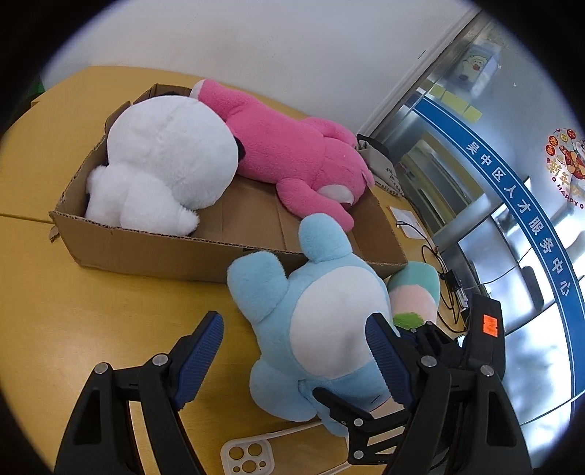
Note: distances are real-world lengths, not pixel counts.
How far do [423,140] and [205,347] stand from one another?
3.573 ft

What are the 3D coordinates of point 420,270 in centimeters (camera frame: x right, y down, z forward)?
(19.6, 2.9, 30.9)

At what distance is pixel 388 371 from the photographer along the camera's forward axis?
80mm

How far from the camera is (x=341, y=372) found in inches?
5.92

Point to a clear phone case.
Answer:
[249, 457]

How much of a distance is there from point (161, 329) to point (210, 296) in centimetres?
6.4

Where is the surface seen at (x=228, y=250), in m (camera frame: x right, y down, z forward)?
(-0.052, -0.001, 0.173)

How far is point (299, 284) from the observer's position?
0.558 feet

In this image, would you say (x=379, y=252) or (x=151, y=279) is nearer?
(x=151, y=279)

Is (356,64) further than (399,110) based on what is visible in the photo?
No

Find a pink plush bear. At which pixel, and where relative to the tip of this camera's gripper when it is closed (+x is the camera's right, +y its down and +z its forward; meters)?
[300,157], offset (0.011, -0.181, 0.196)

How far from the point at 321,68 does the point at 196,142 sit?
32.96 inches

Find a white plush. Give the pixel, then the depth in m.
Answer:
(168,161), 0.160 m

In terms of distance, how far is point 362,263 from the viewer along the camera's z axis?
0.186 m

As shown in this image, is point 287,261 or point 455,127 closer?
point 287,261

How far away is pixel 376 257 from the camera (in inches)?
14.68

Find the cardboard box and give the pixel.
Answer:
(154,252)

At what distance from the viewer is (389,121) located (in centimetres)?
90.1

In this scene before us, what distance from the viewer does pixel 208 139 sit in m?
0.179

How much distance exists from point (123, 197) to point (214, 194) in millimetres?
102

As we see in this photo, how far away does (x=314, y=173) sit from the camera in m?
0.344
